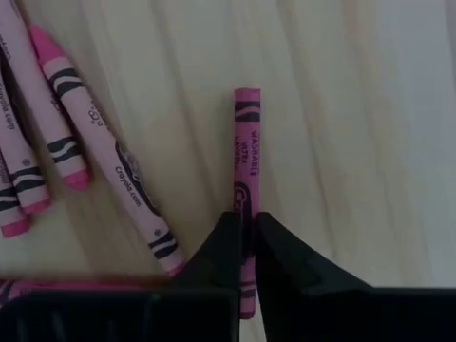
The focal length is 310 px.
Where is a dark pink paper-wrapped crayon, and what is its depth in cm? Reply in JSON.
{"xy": [247, 96], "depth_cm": 8.7}
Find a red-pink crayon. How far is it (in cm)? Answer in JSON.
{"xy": [116, 162], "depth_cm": 9.1}
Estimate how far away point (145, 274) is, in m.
0.10
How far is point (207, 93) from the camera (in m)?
0.09
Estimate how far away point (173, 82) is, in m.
0.09
